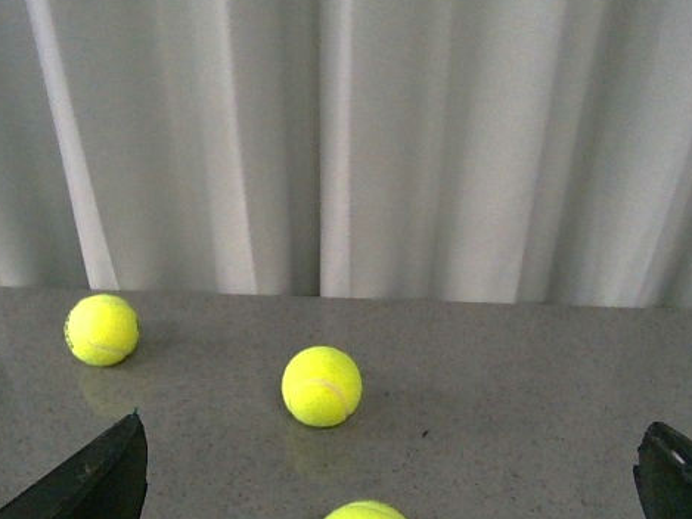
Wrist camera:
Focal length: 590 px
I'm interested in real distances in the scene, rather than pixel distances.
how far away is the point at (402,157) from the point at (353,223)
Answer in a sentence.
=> The Euclidean distance from the point at (353,223) to the point at (402,157) measures 3.5 inches.
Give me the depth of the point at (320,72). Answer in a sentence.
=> In this image, the depth of the point at (320,72) is roughly 23.5 inches.
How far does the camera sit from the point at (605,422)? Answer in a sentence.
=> Judging by eye, the point at (605,422) is 20.2 inches from the camera.
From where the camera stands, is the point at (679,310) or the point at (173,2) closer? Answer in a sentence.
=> Weighing the point at (679,310) against the point at (173,2) for camera distance, the nearer is the point at (173,2).
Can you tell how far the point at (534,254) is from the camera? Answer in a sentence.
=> The point at (534,254) lies at roughly 28.0 inches from the camera.
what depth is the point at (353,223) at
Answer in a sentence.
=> The z-distance from the camera to the point at (353,223) is 25.7 inches.
